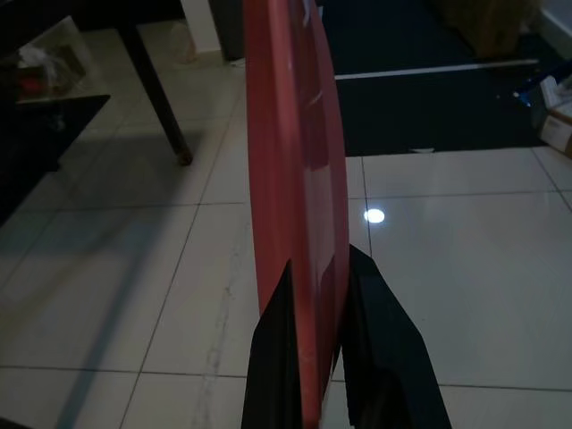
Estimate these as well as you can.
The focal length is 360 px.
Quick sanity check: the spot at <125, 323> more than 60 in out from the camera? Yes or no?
no

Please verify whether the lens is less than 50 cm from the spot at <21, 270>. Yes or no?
no

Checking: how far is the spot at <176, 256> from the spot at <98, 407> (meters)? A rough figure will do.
About 0.42 m apart.

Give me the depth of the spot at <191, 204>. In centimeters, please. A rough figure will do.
Maybe 125 cm.

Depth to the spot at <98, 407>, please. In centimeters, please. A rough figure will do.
I'd estimate 84 cm.

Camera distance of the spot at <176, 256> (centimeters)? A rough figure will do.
Close to 110 cm.

